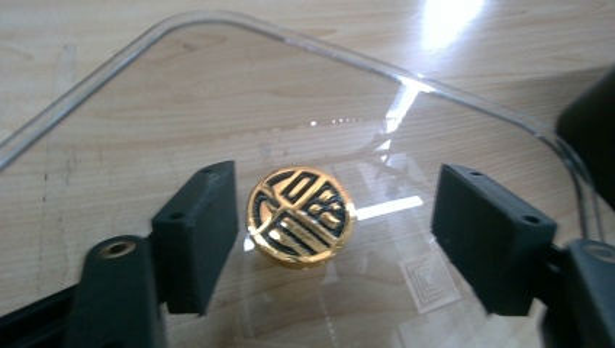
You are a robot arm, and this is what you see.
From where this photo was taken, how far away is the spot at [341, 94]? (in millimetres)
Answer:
176 mm
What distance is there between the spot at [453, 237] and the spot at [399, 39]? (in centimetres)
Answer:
16.6 cm
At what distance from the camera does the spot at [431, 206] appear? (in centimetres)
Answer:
14.2 cm
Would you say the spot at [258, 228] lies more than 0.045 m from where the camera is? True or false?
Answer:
true
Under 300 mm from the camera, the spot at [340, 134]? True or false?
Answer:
true
